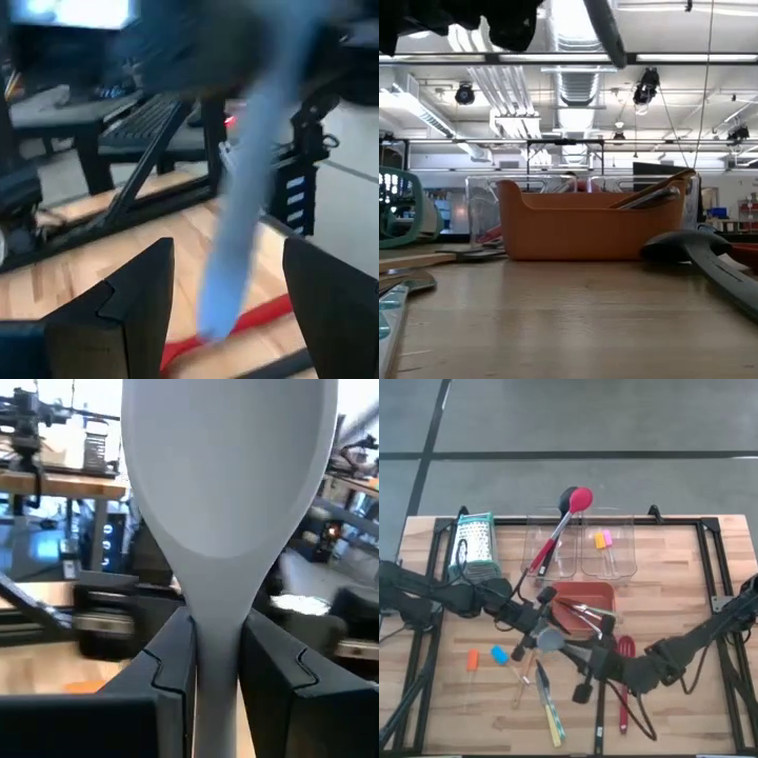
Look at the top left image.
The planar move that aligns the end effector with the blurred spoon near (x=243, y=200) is 0 cm to the right and 2 cm up.
